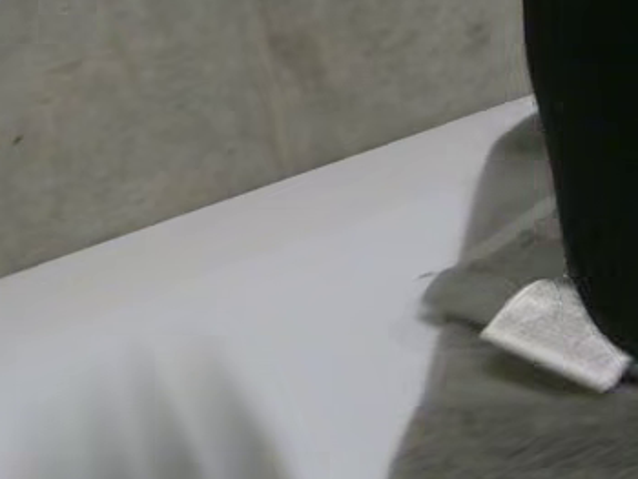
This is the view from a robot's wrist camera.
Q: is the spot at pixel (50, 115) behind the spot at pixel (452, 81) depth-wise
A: No
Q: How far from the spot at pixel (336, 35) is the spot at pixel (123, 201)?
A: 0.232 meters
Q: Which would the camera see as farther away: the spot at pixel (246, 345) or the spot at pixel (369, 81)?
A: The spot at pixel (369, 81)
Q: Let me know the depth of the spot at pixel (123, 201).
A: 0.579 meters
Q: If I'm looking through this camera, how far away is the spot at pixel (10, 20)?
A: 0.514 meters
